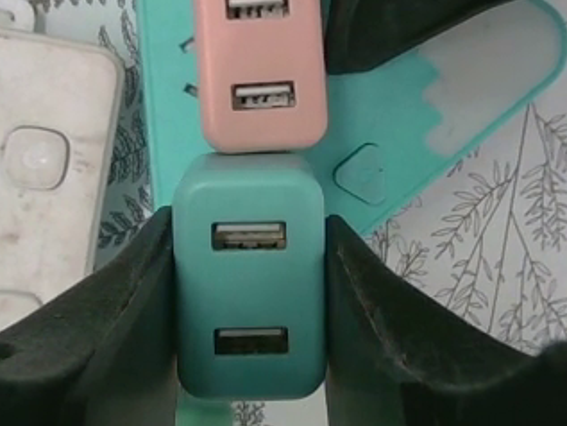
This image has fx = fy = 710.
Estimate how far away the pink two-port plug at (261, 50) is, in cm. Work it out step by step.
True size ≈ 2.5 cm
Edges: (197, 54), (322, 47)
Size in the image = √((322 - 197)² + (54 - 47)²) = 125 px
Depth = focal length × true size / size in the image = 710 × 2.5 / 125 = 14.2 cm
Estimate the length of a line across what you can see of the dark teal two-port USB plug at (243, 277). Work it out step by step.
True size ≈ 2.2 cm
Edges: (176, 277), (322, 277)
Size in the image = 322 - 176 = 146 px
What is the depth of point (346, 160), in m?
0.187
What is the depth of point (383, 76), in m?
0.187
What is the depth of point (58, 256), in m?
0.179
